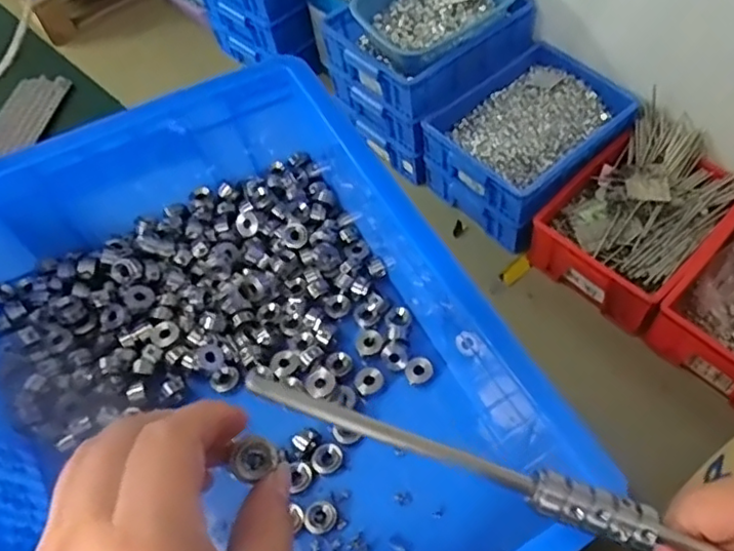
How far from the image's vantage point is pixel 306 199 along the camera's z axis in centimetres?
54.0

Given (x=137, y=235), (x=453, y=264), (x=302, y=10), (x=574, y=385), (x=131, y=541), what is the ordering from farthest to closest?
(x=302, y=10) > (x=574, y=385) > (x=137, y=235) > (x=453, y=264) > (x=131, y=541)

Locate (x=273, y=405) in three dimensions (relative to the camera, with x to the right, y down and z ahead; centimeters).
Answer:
(-6.5, 9.2, 45.2)

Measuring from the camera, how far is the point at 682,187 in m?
1.362

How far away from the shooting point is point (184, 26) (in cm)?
200.5

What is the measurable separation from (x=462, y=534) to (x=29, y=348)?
325mm

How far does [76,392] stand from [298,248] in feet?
0.597

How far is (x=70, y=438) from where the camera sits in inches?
17.29

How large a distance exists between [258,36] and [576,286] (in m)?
1.075

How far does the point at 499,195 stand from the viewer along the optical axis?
1341mm

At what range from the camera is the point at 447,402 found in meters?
0.429

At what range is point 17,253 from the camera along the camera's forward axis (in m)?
0.516

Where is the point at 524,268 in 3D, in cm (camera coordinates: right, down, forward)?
(35.3, -1.7, 137.8)

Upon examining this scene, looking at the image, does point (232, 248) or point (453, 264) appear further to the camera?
point (232, 248)

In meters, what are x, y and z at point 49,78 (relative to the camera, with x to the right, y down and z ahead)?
(-0.311, -0.195, 0.680)

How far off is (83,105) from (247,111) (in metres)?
0.245

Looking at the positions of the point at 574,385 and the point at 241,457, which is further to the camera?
the point at 574,385

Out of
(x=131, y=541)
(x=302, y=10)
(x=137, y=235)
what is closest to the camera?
(x=131, y=541)

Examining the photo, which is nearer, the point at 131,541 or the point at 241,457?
the point at 131,541

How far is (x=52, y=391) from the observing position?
1.492 feet

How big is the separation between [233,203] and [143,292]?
0.102 metres

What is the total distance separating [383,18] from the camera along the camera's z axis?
1.523 m

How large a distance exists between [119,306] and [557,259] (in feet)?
3.397
